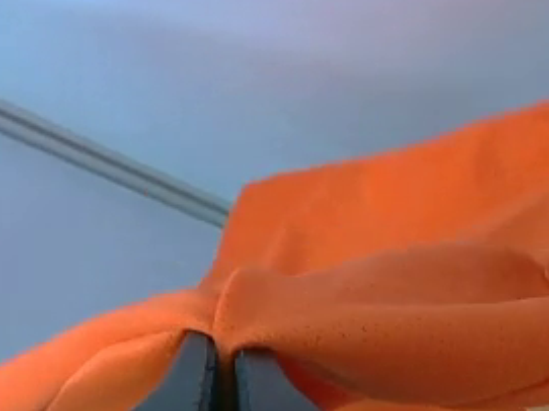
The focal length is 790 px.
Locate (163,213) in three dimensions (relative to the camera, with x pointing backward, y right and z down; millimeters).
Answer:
(-1048, -150, 11)

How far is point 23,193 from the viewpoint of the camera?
3.090 feet

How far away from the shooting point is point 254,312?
14.0cm

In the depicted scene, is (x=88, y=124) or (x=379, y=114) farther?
(x=88, y=124)

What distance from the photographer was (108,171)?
1.000m

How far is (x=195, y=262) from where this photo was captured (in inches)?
41.85

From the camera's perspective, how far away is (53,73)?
833mm

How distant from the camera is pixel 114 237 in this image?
100.1 cm

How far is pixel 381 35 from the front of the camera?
25.13 inches

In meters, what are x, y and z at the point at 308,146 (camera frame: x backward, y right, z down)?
(-0.865, 0.037, -0.064)

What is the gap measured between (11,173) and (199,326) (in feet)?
2.815

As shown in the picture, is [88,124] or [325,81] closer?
[325,81]

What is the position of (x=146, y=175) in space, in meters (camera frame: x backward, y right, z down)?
(-1.022, -0.167, -0.039)

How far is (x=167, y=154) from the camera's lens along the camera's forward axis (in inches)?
38.30

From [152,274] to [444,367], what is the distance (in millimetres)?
897

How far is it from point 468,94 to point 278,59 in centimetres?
16.9

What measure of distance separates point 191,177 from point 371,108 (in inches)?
13.49

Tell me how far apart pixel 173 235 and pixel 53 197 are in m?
0.171

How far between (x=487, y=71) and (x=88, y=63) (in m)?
0.390

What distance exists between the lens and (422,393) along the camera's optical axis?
0.150 m
